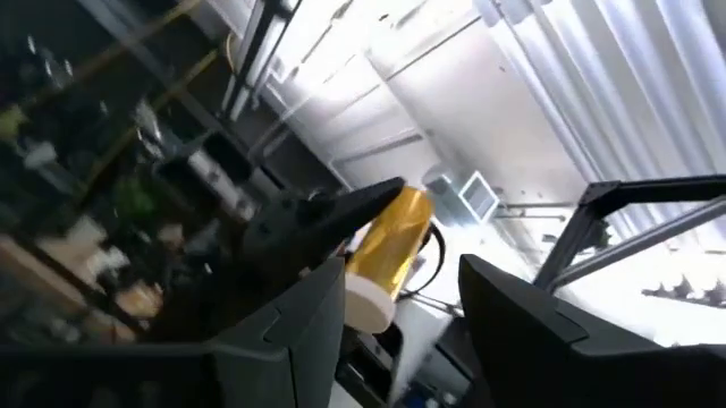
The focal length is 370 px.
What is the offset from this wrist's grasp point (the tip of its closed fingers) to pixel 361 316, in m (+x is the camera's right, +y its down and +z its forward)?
(-0.012, 0.019, 0.017)

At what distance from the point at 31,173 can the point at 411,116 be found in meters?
3.47

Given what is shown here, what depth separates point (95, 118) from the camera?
11.779 ft

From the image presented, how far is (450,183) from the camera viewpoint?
100.18 inches

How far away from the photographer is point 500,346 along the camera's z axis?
0.08 meters

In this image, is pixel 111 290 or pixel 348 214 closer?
pixel 348 214

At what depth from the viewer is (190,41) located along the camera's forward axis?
394.3cm

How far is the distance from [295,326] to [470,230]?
2.75 metres

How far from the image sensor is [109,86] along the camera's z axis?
364.5 cm

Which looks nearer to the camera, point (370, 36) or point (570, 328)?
point (570, 328)

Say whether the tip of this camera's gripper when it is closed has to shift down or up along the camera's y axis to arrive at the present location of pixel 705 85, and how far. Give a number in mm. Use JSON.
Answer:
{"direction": "up", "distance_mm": 392}

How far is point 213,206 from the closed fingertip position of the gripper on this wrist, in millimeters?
119

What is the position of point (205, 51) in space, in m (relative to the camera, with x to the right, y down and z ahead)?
(-1.767, -1.717, 4.014)

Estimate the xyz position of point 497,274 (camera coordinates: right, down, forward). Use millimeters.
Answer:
(31, 16, 88)

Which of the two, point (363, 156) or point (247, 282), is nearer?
point (247, 282)

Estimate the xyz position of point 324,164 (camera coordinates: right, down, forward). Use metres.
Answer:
(-0.491, -0.504, 4.354)

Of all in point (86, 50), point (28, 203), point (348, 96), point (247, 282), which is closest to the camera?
point (247, 282)

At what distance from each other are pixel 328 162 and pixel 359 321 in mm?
4053

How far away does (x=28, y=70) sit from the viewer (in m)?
3.41

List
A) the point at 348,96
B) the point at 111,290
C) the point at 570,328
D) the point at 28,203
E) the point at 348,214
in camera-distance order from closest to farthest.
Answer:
the point at 570,328, the point at 348,214, the point at 111,290, the point at 348,96, the point at 28,203

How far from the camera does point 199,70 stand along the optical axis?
395.9 centimetres

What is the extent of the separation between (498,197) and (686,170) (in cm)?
130.6

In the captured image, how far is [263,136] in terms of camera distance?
4139 millimetres

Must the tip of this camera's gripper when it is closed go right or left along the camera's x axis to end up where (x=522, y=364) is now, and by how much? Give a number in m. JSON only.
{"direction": "right", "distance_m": 0.020}

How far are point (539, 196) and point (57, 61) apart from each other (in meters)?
4.44

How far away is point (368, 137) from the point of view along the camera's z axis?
324.2 cm

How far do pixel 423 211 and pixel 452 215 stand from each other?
263.5 centimetres
